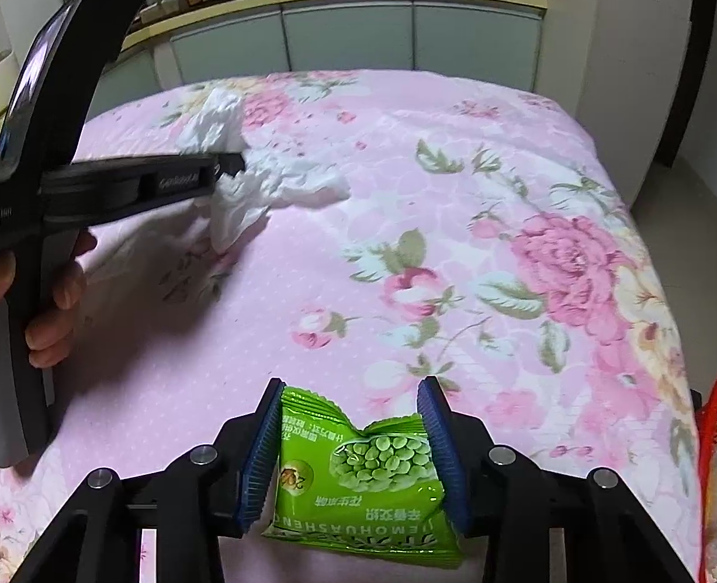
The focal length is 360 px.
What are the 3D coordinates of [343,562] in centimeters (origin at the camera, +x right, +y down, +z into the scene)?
(-0.5, 8.8, 9.3)

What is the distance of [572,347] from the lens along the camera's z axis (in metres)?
0.135

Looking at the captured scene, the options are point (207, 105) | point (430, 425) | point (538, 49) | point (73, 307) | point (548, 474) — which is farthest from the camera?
point (538, 49)

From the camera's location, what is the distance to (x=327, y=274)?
17.2 centimetres

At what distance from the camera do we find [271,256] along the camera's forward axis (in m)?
0.183

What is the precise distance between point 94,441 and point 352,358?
0.128 meters

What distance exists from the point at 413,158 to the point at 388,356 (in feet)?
0.478

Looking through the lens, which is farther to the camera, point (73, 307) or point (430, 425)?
point (73, 307)

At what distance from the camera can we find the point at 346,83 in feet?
1.054

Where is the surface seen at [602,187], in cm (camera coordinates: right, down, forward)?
(17.3, -7.4, 20.6)

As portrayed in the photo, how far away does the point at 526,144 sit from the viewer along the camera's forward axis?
0.787 feet

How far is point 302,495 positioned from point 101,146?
41.5 centimetres

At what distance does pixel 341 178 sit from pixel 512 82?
1.007 meters

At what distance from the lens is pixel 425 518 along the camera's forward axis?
0.081 metres

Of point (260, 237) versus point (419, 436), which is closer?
point (419, 436)

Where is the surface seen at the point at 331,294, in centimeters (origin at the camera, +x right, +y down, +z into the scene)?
(-1.3, 0.1, 16.5)

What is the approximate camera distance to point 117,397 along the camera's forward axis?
0.446ft

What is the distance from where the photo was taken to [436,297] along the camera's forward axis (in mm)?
158

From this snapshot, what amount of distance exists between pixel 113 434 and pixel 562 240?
24.4 centimetres

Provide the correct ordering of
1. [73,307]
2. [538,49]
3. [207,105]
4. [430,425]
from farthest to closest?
[538,49], [207,105], [73,307], [430,425]

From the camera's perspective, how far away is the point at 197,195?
131mm

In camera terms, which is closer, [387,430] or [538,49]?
[387,430]

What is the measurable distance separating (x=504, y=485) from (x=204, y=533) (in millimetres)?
62
